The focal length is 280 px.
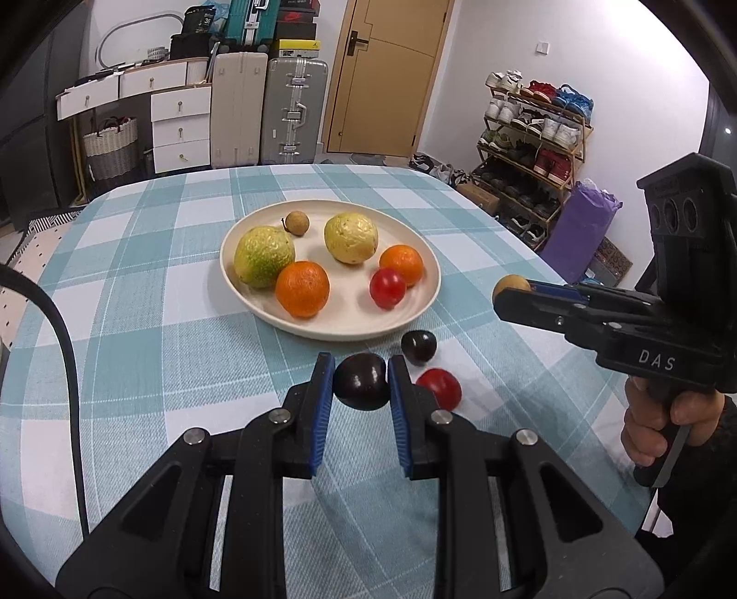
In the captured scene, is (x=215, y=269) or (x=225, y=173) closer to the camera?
(x=215, y=269)

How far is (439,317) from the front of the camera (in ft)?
0.803

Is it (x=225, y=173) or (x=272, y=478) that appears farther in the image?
(x=225, y=173)

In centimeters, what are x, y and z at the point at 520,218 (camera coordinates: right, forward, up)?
(97.2, 149.7, 42.4)

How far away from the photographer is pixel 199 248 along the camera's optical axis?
25.4cm

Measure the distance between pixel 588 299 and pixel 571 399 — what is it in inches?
4.45

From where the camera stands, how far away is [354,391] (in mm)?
107

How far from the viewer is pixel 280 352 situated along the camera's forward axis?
0.617 ft

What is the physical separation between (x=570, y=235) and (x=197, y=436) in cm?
163.9

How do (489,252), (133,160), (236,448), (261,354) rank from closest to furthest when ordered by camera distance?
(236,448), (261,354), (489,252), (133,160)

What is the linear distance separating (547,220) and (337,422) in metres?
1.616

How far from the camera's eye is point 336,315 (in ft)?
0.719

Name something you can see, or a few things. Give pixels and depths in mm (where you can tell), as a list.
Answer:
- checked tablecloth (138, 322): 173 mm
- red tomato (440, 387)
- shoe rack (529, 138)
- small brown longan (296, 223): 279 mm
- dark plum (361, 382): 108 mm
- cream plate (417, 302)

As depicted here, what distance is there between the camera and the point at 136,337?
0.163 m

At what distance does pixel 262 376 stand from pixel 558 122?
1.736 m

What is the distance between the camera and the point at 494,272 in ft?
1.063

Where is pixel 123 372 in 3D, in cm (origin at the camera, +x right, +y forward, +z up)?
(-16.6, 14.0, -5.9)

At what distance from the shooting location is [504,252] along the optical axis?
1.218 ft
